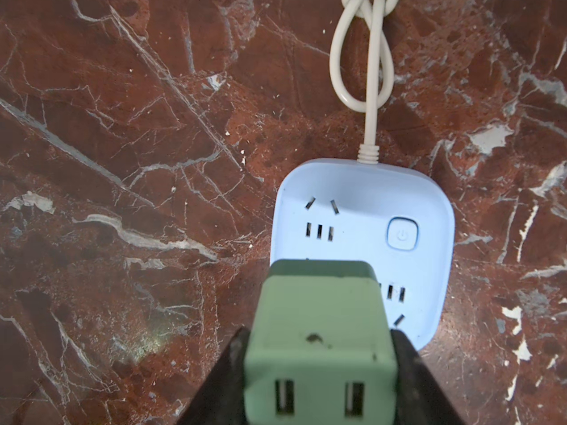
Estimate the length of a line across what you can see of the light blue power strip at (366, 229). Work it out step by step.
True size ~ 10.0 cm
Opposite edges: (283, 181), (448, 277)
Apparent size = sqrt((448 - 283)**2 + (277 - 181)**2) = 191 px
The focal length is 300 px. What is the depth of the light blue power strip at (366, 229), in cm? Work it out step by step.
Depth = focal length * true size / apparent size = 300 * 10.0 / 191 = 15.7 cm
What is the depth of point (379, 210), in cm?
16.0
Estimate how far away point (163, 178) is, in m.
0.220
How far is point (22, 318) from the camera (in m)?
0.268
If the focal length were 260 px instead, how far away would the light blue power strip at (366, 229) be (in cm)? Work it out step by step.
Depth = focal length * true size / apparent size = 260 * 10.0 / 191 = 13.6 cm
